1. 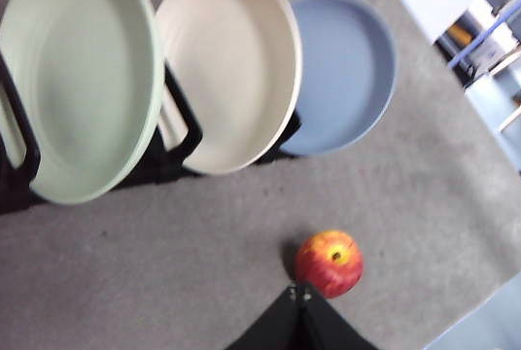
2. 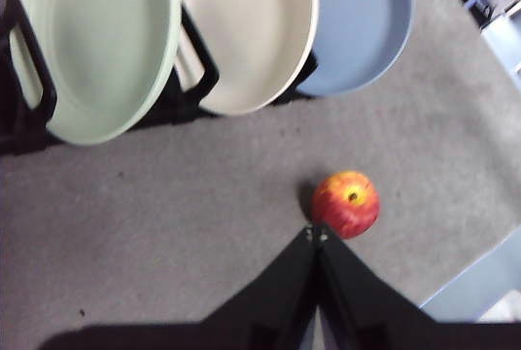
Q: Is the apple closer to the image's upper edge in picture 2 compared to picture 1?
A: yes
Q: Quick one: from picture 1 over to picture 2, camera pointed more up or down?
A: down
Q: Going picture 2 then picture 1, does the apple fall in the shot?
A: yes
